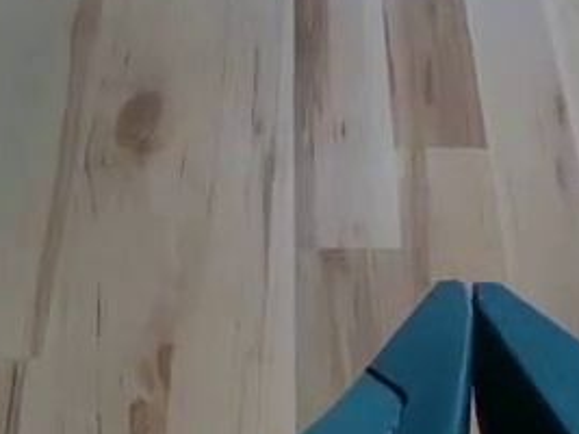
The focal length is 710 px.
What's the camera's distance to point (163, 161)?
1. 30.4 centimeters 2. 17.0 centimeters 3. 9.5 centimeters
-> 1
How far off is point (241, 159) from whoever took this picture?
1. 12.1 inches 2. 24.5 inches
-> 1
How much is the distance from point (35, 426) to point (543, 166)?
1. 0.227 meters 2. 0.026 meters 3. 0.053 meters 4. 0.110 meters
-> 1
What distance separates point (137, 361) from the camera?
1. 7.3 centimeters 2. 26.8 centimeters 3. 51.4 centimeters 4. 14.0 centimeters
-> 2
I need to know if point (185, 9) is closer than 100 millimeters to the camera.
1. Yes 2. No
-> 2
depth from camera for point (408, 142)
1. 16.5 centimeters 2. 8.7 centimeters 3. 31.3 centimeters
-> 3
